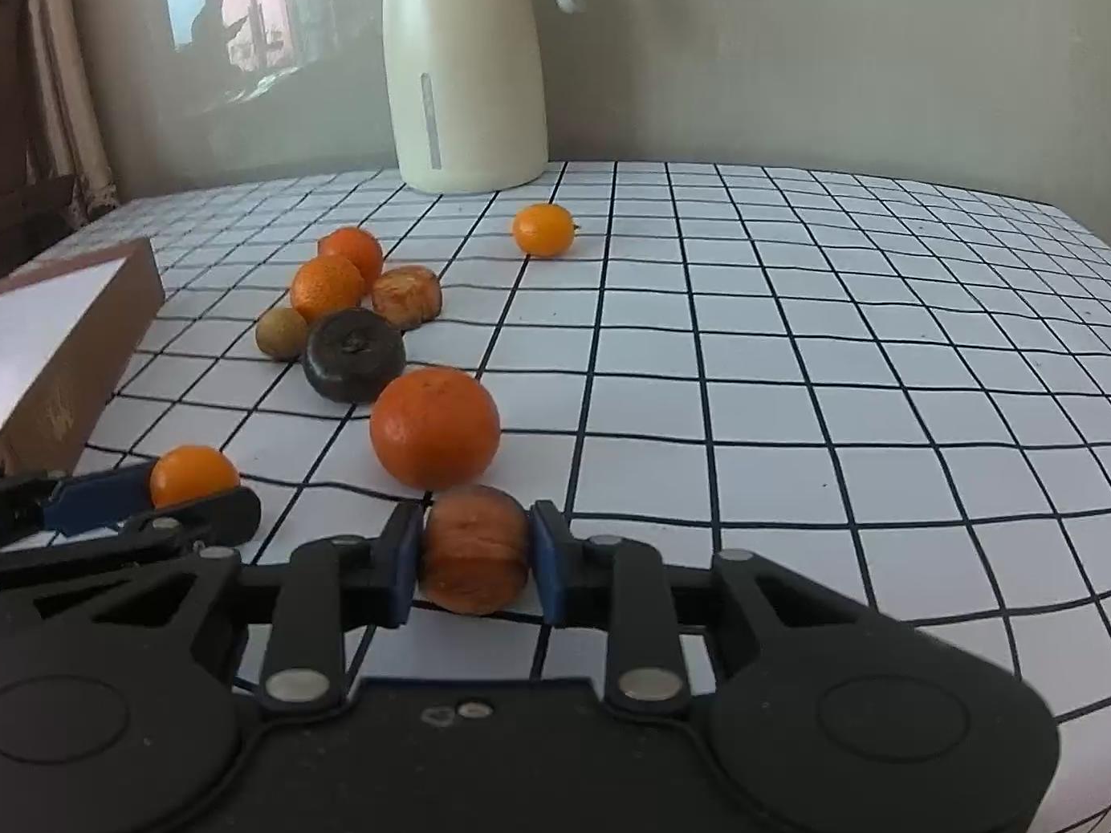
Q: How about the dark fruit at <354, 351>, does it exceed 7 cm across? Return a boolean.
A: false
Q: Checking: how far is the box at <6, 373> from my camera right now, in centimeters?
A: 30.5 cm
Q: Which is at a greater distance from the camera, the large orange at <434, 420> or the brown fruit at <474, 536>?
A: the large orange
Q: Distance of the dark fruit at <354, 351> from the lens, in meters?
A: 0.238 m
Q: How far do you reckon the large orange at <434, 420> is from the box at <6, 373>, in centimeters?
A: 32.2 cm
